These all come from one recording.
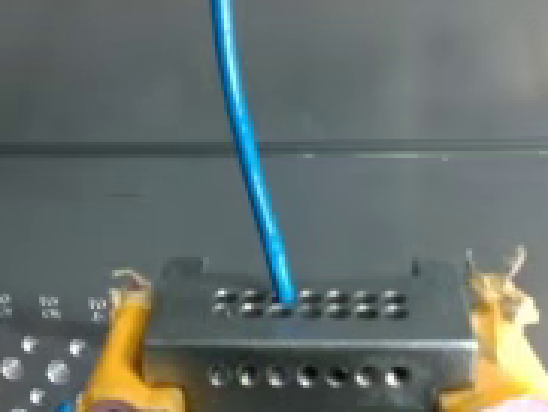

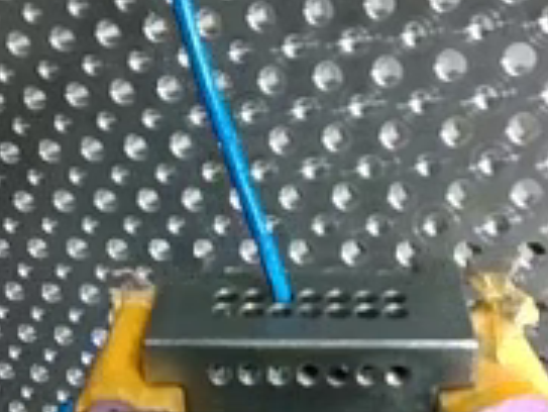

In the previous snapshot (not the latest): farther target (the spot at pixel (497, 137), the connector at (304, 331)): spot at pixel (497, 137)
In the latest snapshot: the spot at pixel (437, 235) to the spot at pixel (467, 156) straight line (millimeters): 30
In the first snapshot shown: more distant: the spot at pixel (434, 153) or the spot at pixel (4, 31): spot at pixel (4, 31)
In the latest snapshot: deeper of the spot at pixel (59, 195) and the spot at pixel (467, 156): spot at pixel (59, 195)
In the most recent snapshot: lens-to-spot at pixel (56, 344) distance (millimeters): 404
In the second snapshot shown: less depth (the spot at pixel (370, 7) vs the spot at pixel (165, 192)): spot at pixel (370, 7)
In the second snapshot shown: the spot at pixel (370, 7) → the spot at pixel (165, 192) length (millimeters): 109
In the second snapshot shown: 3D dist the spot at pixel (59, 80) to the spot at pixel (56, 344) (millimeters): 119
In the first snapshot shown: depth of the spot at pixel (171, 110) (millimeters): 304
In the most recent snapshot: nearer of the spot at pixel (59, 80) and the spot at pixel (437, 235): spot at pixel (437, 235)
